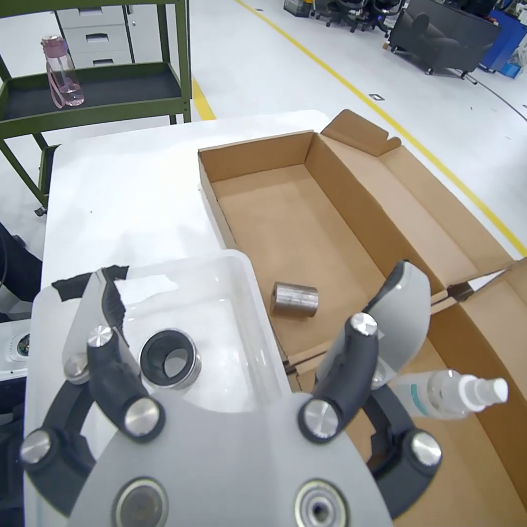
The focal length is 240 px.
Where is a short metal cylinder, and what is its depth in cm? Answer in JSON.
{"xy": [294, 299], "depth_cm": 28.0}
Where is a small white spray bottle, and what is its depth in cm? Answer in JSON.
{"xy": [449, 394], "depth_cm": 16.9}
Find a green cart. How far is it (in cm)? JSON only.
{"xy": [95, 115], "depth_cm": 76.8}
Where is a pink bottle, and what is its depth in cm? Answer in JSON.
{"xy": [61, 75], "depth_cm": 76.8}
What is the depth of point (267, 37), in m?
2.54
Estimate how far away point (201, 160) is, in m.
0.36
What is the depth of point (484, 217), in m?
1.25
